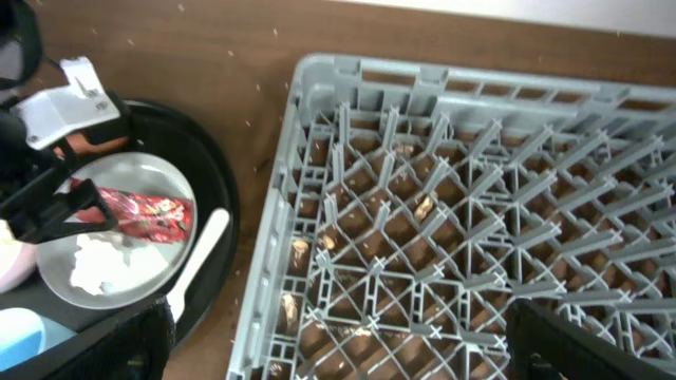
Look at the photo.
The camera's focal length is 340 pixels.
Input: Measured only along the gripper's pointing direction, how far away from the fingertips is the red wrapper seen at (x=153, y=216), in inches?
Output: 11.1 inches more.
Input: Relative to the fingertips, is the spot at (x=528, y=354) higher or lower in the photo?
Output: In the photo, the spot at (x=528, y=354) appears lower than the fingertips.
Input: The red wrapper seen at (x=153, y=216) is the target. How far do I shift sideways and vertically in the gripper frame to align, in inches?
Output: Shift 8.5 inches left and 5.0 inches down.
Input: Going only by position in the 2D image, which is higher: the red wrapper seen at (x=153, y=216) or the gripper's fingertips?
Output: The red wrapper seen at (x=153, y=216) is higher in the 2D image.
